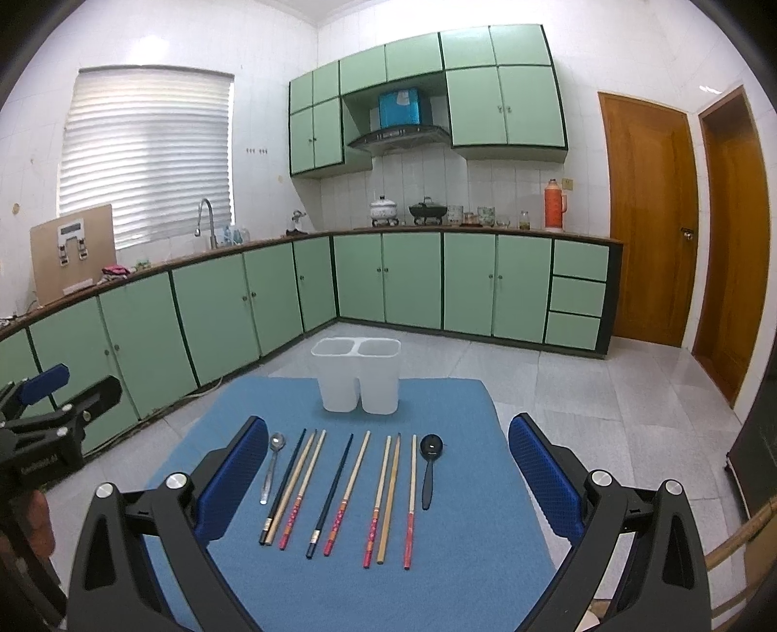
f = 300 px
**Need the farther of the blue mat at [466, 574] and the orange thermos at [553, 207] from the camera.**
Probably the orange thermos.

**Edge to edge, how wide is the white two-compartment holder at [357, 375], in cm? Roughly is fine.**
Approximately 15 cm.

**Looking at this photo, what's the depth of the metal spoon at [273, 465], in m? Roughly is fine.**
Looks like 0.41 m.

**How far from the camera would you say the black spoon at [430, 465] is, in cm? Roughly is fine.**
About 41 cm.

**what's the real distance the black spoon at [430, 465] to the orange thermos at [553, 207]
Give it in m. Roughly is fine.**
Approximately 1.80 m.

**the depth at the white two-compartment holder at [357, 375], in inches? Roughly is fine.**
The white two-compartment holder at [357, 375] sits about 20 in away.

